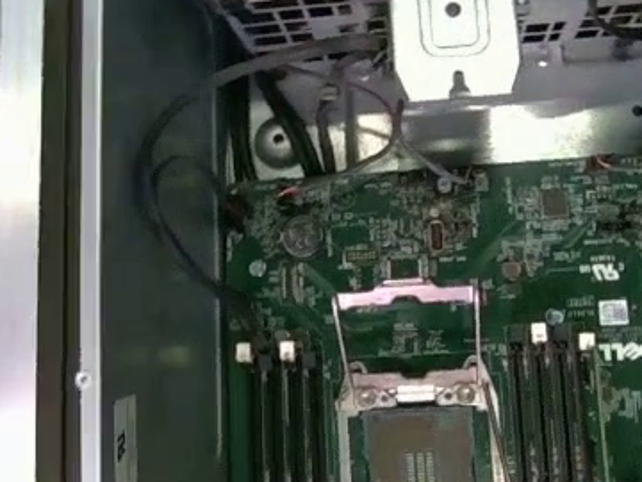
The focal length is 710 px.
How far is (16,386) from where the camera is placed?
396 mm

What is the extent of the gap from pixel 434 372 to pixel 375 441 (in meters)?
0.04

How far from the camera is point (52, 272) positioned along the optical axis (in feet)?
0.69

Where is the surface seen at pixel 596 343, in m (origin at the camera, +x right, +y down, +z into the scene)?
(0.128, 0.047, 0.322)

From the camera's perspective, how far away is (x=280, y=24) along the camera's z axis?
322 millimetres

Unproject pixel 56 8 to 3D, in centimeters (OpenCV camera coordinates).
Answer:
(-8.1, -7.2, 22.1)

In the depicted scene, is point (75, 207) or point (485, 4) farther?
point (485, 4)

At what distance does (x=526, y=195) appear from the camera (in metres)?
0.34

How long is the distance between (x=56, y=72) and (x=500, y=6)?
0.16 metres

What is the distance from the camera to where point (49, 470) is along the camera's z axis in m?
0.20

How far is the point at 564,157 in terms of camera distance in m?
0.35

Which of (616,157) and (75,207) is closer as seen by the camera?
(75,207)

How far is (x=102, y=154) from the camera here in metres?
0.22

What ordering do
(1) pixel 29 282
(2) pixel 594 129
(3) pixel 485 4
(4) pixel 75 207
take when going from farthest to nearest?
(1) pixel 29 282
(2) pixel 594 129
(3) pixel 485 4
(4) pixel 75 207

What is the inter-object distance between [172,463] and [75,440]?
87 mm

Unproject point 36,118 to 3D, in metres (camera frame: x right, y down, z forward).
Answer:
(-0.162, -0.070, 0.415)

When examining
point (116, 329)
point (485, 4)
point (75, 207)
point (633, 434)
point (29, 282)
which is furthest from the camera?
point (29, 282)

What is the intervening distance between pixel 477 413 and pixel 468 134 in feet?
0.45

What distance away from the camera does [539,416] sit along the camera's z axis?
0.32 m

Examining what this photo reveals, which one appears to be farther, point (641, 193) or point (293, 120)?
point (293, 120)

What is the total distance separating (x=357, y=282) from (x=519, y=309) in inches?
3.08

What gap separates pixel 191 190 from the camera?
322mm

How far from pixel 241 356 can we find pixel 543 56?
21.3 centimetres
